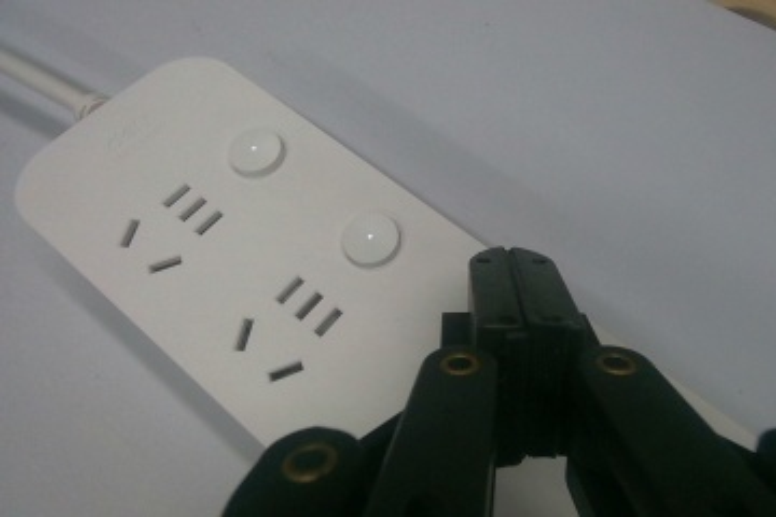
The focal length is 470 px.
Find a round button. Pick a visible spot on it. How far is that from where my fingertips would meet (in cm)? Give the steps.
Where the fingertips would meet: pixel (493, 285), depth ≈ 11.2 cm
Round button: pixel (369, 238), depth ≈ 11.6 cm
Forward = object depth - fingertip depth = 11.6 - 11.2 = 0.4 cm
Right of the fingertips ≈ -3.0 cm
Down from the fingertips ≈ -1.2 cm
Straight-line distance = sqrt(forward^2 + right^2 + down^2) = sqrt(0.4^2 + (-3.0)^2 + (-1.2)^2) = 3.3 cm
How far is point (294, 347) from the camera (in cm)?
10.6
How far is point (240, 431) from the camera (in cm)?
12.7
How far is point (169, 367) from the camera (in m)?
0.13
